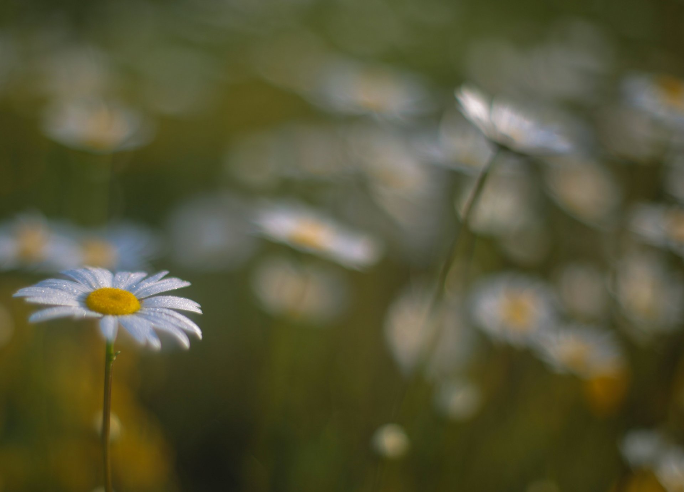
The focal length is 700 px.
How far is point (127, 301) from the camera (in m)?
0.183
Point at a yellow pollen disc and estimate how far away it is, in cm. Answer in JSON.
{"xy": [112, 301], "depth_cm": 18.1}
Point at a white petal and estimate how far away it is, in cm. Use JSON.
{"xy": [61, 313], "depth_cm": 17.0}
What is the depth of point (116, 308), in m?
0.179
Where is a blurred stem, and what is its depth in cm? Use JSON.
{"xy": [461, 229], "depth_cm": 23.7}
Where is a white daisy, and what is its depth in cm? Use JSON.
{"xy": [117, 303], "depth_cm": 18.1}
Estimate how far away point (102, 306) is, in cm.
17.9
